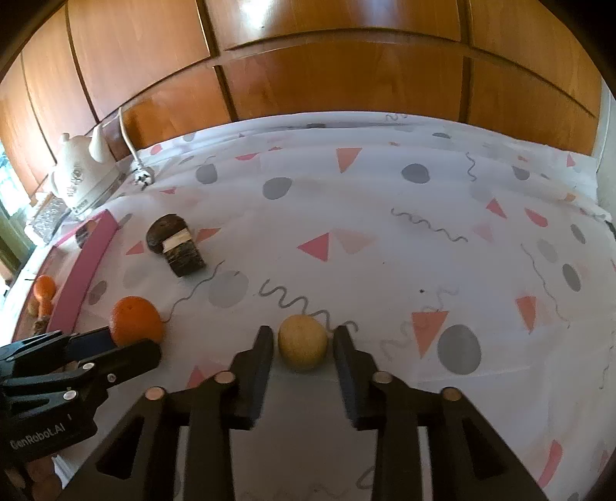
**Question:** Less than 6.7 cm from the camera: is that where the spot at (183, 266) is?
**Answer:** Nope.

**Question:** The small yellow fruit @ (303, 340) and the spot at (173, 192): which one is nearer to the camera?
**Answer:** The small yellow fruit @ (303, 340).

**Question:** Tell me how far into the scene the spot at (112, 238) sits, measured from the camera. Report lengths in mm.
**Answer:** About 226 mm.

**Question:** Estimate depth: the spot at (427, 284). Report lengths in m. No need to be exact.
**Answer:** About 0.14 m.

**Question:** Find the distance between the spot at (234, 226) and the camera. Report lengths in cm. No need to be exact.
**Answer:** About 20 cm.

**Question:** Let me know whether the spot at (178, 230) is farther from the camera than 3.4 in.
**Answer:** Yep.

